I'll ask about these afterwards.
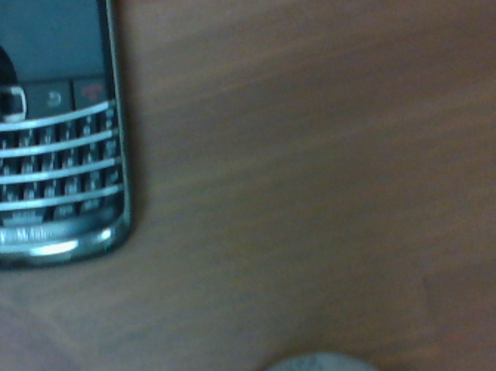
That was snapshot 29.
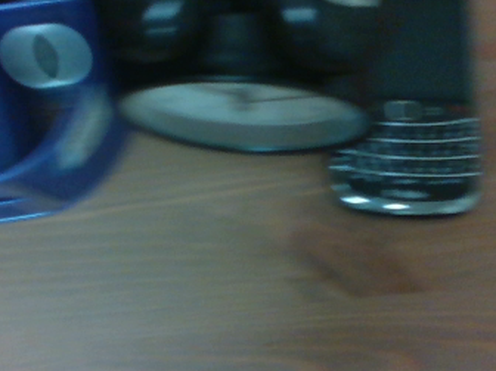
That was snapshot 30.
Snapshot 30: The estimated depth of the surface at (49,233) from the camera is 16.0 inches.
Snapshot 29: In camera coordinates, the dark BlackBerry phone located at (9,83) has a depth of 10.3 inches.
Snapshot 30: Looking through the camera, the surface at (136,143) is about 16.3 inches away.
